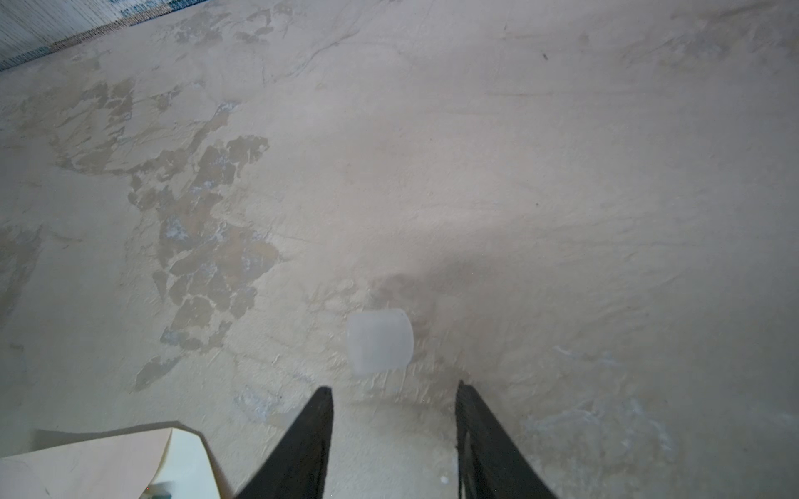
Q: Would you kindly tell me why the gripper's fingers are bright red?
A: They're actually black.
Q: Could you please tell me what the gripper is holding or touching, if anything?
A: Nothing at the moment.
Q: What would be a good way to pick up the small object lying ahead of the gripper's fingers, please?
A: Please centre the open fingers around its opposite sides, lower them carefully and close them gently.
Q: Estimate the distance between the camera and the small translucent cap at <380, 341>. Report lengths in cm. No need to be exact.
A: 15
